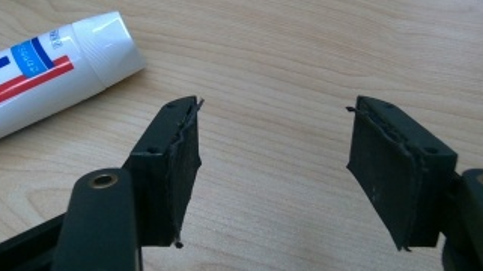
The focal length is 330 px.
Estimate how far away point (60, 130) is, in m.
0.176
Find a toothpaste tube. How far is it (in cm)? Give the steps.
Pixel: (21, 85)
Edge pixels: (7, 50), (38, 119)
Apparent span = sqrt((38 - 7)^2 + (119 - 50)^2) = 76 px
Real span ≈ 3.7 cm
Depth = focal length * real span / apparent span = 330 * 3.7 / 76 = 16.1 cm
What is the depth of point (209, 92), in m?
0.191
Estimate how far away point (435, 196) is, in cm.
7.0
